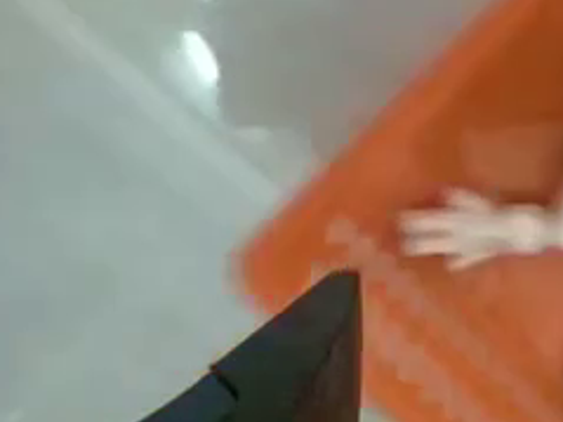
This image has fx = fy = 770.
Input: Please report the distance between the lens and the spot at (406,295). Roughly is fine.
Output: The depth is 0.20m.
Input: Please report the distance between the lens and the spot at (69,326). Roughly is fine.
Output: The depth is 0.23m.
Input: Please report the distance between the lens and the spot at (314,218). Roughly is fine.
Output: The depth is 0.15m.
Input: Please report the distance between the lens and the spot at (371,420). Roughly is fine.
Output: The depth is 0.23m.
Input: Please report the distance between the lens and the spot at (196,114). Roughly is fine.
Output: The depth is 0.20m.
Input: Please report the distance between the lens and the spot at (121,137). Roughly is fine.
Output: The depth is 0.21m.
